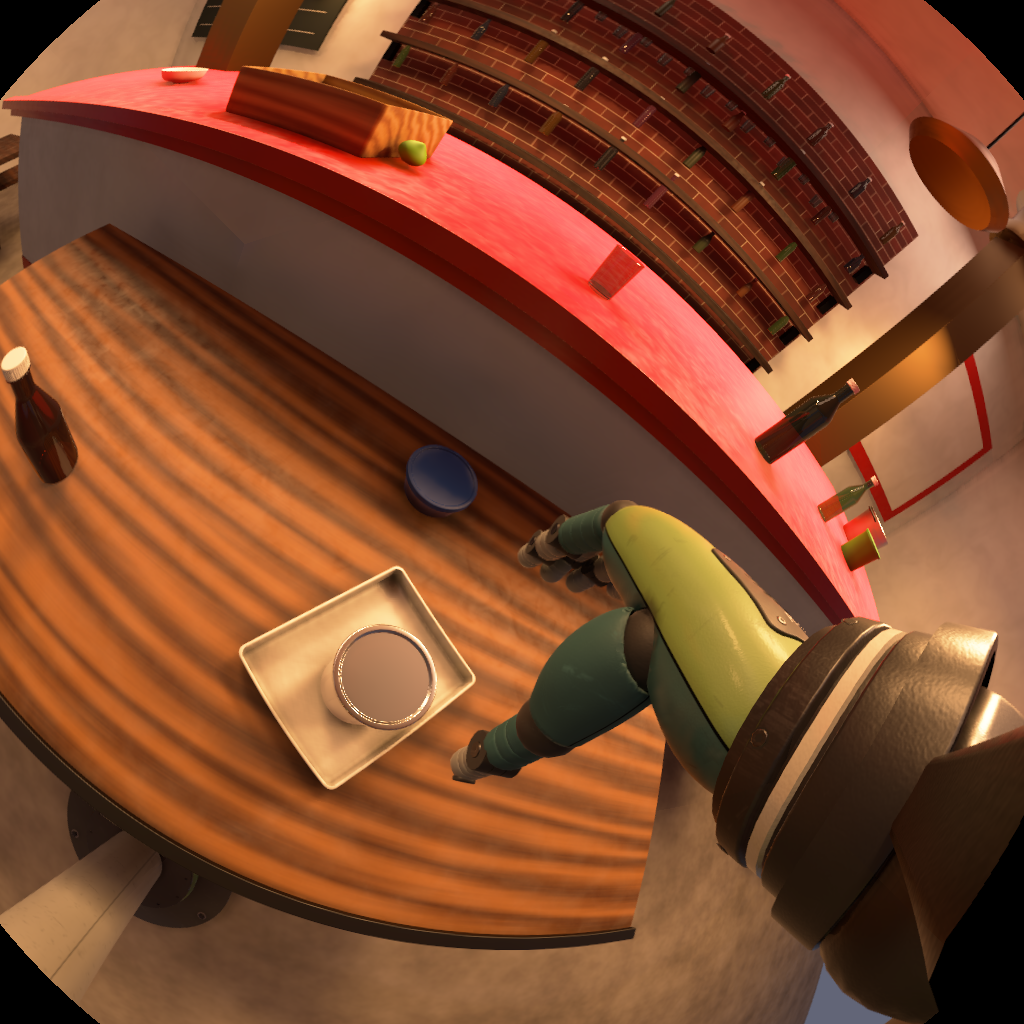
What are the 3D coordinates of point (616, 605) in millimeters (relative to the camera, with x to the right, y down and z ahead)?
(188, 168, 682)

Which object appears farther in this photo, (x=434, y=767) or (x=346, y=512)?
(x=346, y=512)

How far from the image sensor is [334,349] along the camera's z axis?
0.707 meters

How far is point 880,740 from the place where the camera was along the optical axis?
0.030 metres

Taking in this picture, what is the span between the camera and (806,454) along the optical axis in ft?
5.095

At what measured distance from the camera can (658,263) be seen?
7.268 feet

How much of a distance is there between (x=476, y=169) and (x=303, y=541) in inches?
44.69

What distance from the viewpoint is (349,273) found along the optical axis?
578 mm

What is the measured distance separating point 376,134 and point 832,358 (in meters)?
3.520

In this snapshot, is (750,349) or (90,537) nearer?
(90,537)

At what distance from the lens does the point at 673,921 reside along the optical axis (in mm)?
1105

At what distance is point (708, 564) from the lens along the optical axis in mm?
94

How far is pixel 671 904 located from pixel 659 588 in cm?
234.8

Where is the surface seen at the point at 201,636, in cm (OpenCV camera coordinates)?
(-32.7, 13.1, 31.4)

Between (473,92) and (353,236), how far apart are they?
250.0 centimetres

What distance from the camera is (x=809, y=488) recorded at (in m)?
1.121

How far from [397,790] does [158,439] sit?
521 millimetres

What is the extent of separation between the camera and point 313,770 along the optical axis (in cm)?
29.4

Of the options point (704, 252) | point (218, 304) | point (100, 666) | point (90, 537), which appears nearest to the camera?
point (100, 666)

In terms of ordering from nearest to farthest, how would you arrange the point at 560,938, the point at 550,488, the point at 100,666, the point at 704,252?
the point at 100,666, the point at 560,938, the point at 550,488, the point at 704,252

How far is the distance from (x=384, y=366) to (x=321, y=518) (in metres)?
0.389

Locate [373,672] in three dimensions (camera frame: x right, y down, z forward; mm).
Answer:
(-112, 130, 290)

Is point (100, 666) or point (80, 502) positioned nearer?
point (100, 666)
